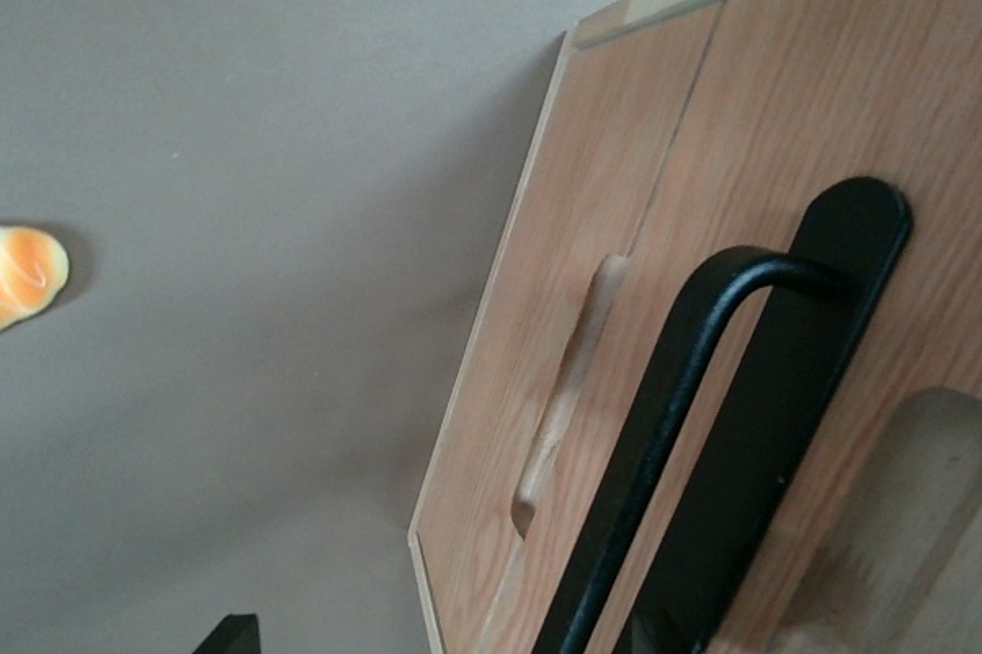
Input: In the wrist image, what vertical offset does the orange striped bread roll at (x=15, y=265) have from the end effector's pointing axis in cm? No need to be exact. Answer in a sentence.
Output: Jog 9 cm up.
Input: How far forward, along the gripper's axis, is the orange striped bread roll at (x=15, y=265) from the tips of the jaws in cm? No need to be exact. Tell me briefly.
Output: Something like 16 cm.
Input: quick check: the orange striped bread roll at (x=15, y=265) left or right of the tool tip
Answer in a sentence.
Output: I'd say left.
